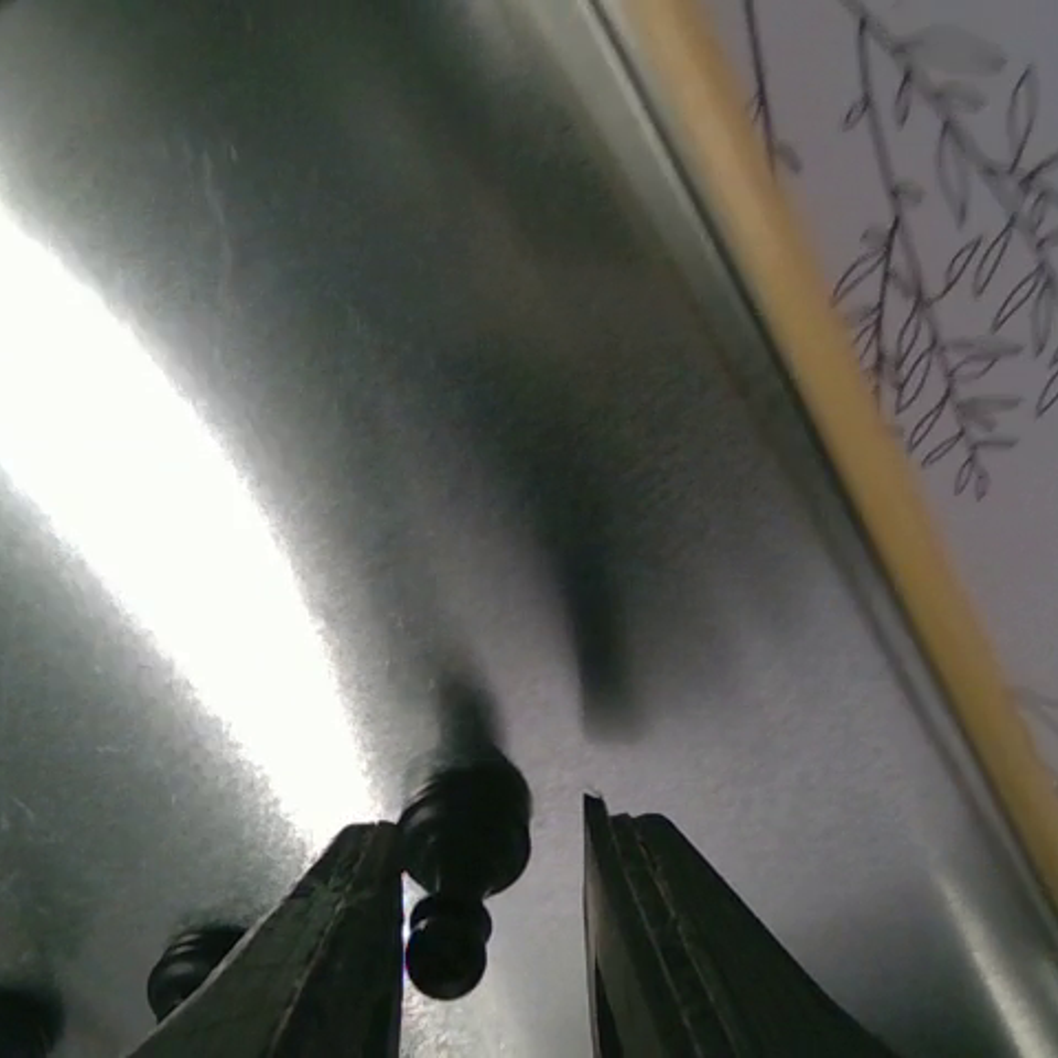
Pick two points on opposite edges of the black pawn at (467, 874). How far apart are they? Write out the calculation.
Actual size ≈ 2.4 cm
Opposite edges: (462, 767), (473, 987)
Size in pixels = √((473 - 462)² + (987 - 767)²) = 220 px
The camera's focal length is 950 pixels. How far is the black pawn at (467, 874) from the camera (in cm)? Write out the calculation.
Distance = focal length · actual size / size in pixels = 950 · 2.4 / 220 = 10.4 cm
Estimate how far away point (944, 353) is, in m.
0.094
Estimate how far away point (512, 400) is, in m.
0.095
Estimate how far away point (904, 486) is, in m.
0.099
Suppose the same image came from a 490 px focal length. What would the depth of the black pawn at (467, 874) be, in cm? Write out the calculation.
Distance = focal length · actual size / size in pixels = 490 · 2.4 / 220 = 5.3 cm
